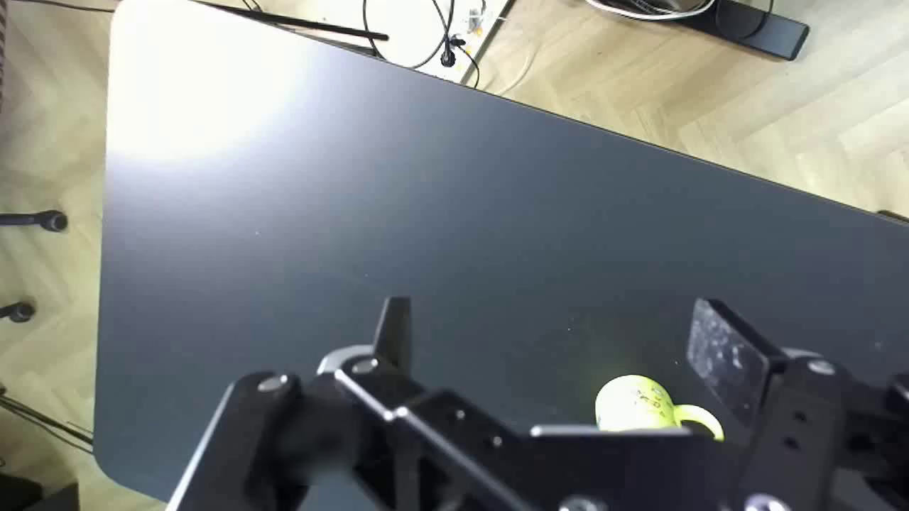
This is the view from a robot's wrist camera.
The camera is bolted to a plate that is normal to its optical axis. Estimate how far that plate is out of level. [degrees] roughly 21°
